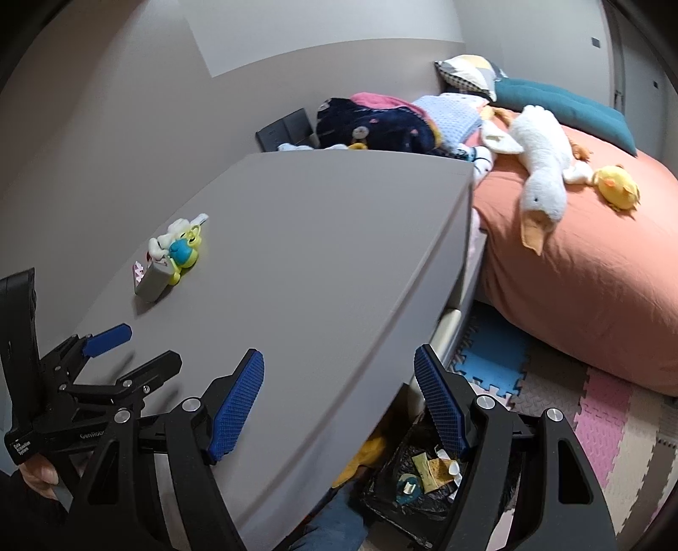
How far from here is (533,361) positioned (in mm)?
721

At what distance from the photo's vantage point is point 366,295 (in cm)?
19.0

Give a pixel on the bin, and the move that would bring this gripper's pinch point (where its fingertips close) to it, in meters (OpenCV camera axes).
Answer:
(424,475), offset (0.252, 0.529, 0.462)

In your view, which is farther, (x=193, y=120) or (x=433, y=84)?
(x=433, y=84)

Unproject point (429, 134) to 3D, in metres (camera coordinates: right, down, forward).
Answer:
(0.197, -0.330, 0.477)

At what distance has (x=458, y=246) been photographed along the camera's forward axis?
0.318 metres

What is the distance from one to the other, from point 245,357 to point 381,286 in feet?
0.378

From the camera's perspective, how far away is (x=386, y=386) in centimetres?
23.6

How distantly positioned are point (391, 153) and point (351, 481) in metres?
0.818

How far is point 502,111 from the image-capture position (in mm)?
1011

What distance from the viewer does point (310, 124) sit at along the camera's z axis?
63.0cm

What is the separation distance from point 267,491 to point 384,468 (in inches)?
20.40

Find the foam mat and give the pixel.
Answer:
[593, 416]

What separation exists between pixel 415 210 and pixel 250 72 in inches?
21.69

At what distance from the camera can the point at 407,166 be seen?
0.968 feet

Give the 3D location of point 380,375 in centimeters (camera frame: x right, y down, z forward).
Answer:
(3.4, 7.4, 20.3)

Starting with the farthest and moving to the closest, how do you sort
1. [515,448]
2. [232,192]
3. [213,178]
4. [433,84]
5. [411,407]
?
[433,84] > [411,407] > [213,178] > [232,192] > [515,448]

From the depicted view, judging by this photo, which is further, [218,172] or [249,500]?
[218,172]

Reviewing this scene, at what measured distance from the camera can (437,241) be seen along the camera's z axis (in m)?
0.209
